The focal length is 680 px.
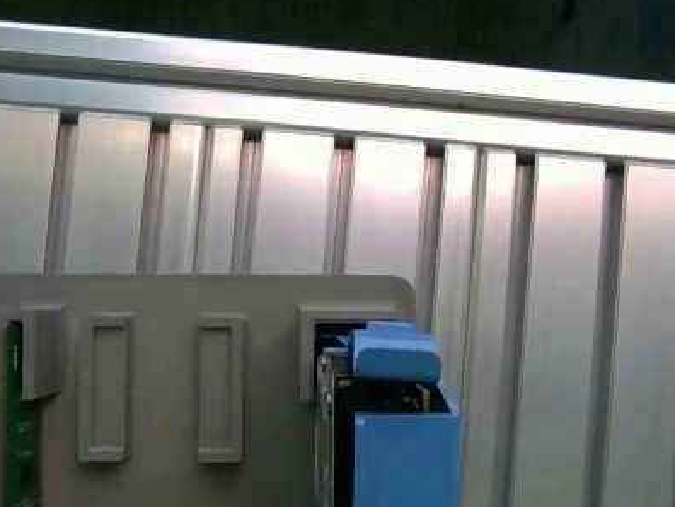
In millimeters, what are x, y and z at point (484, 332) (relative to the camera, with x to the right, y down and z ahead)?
(64, 34, 290)

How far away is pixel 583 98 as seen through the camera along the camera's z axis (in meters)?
0.297

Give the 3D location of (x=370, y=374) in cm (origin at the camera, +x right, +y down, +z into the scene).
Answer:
(0.5, 1.9, 10.7)

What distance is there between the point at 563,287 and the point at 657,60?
40.67 inches

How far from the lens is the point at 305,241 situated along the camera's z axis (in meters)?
0.290

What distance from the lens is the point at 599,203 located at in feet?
0.971

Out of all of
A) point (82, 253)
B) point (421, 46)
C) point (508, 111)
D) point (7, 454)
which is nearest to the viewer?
point (7, 454)

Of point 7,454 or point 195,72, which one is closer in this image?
point 7,454

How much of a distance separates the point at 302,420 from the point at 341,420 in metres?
0.126

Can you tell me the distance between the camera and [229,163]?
0.956 ft

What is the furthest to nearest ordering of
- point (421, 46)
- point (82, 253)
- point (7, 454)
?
1. point (421, 46)
2. point (82, 253)
3. point (7, 454)

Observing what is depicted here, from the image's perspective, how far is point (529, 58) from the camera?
1146 millimetres

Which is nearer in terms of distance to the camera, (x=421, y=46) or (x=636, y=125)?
(x=636, y=125)

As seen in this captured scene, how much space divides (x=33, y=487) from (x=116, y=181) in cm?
12.9

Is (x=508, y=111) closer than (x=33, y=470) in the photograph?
No

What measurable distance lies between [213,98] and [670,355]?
22.8 centimetres

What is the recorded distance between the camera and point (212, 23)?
3.686 feet

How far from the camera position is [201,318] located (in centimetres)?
23.6

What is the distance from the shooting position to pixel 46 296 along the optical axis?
10.25 inches

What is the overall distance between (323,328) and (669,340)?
0.172 m

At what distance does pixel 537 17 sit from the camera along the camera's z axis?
115.2 cm

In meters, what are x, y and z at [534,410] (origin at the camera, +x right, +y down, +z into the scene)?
(0.085, 0.068, 0.288)

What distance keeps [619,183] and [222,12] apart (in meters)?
0.955
